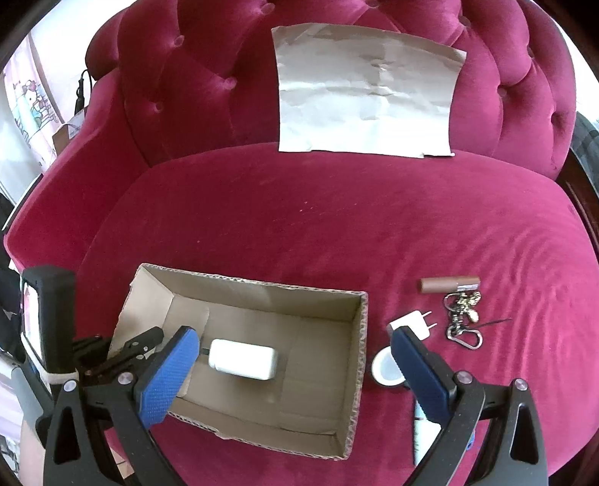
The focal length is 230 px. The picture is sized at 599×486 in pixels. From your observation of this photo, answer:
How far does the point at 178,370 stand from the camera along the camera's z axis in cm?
8.0

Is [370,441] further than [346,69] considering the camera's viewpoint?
No

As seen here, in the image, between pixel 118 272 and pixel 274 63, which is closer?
pixel 118 272

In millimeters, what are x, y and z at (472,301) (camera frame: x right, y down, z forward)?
(183, 58, 191)

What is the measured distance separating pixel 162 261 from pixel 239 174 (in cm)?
18.5

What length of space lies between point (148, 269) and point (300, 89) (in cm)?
35.3

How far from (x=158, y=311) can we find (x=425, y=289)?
0.933ft

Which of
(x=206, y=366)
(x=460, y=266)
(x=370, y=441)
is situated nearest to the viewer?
(x=370, y=441)

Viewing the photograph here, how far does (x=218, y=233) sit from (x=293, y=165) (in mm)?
160

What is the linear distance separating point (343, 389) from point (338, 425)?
0.034 meters

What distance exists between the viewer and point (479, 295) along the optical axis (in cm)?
19.4

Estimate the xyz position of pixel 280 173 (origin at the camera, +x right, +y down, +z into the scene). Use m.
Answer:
(-0.029, -0.107, 0.350)

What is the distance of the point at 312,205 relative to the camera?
0.302 meters

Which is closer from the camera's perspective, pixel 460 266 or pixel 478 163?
pixel 460 266

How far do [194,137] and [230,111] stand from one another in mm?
108

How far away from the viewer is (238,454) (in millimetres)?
146

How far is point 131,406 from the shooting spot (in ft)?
0.150

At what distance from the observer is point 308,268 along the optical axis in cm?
25.1

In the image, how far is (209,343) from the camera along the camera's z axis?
0.210 m

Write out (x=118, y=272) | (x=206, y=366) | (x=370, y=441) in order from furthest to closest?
1. (x=118, y=272)
2. (x=206, y=366)
3. (x=370, y=441)

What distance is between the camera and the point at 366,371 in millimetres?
183

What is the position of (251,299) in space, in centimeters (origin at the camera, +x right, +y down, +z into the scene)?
(-4.3, 5.0, 20.1)

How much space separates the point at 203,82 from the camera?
0.353 metres
